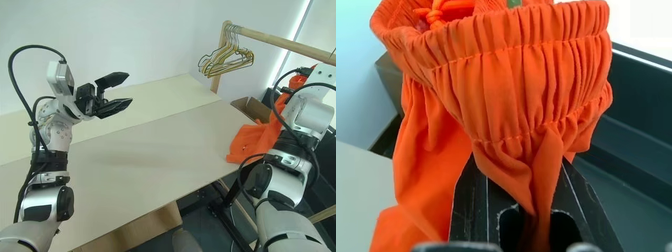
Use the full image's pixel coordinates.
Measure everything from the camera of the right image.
Input: How much distance separates the camera from the point at 416,159 in cm? Number only.
Output: 10.9
Input: How much distance separates the camera from the point at 604,74 in cm? Number only.
Output: 7.4
Input: How much distance separates the camera from the point at 503,66 in cm? Number only.
Output: 6.2
Input: How much distance separates the camera from the point at 493,170 in cm? Number only.
Output: 6.5
Input: How much distance separates the camera from the point at 431,232 in cm? Number only.
Output: 10.5
Input: How much distance separates the camera from the point at 532,211 in cm? Number only.
Output: 6.3
Input: Estimate the distance that separates the point at 431,232 and the point at 532,211. (in cm) Number only.
Output: 5.7
